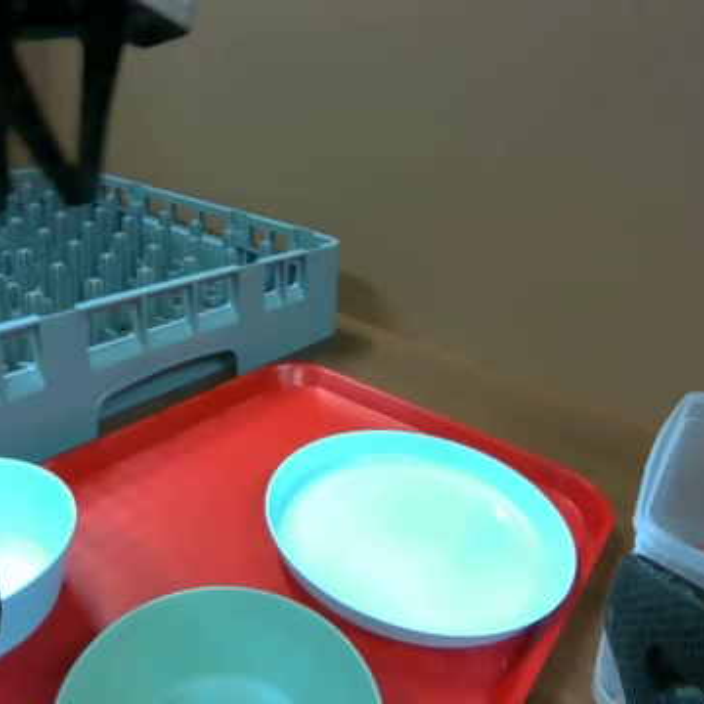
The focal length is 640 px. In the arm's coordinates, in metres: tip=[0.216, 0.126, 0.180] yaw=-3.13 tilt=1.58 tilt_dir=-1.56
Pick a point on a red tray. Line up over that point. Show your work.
Red tray: pixel (167, 480)
Going straight down, the gripper lands: below the image
Error right in the image ≈ -0.074 m
Error up in the image ≈ 0.278 m
Image right, in the arm's axes = (cos(yaw), sin(yaw)) = (cos(-3.13), sin(-3.13)) = (-1.000, -0.012)
Image up, in the arm's axes = (-sin(yaw), cos(yaw)) = (0.012, -1.000)
Move = error right × image right + error up × image up = -0.074 × (-1.000, -0.012) + 0.278 × (0.012, -1.000) = (0.077, -0.277) m
Target = tip + move = (0.216, 0.126) + (0.077, -0.277) = (0.293, -0.151) m
Length of the move = √(0.077² + (-0.277)²) = 0.288 m
Lined up before the move (within 0.02 m)? 0.288 ≥ 0.02, so no
